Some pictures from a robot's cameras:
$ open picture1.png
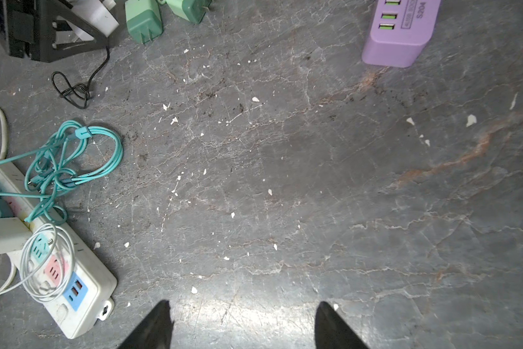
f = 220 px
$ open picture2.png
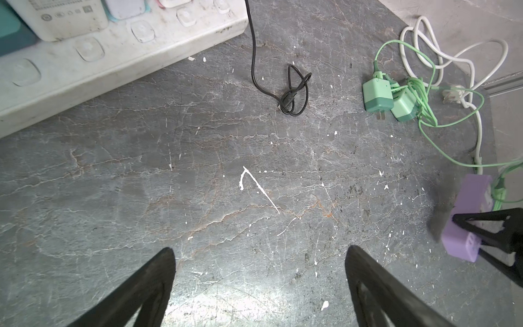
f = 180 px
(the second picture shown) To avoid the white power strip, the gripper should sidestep right.
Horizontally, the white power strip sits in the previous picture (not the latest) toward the left.
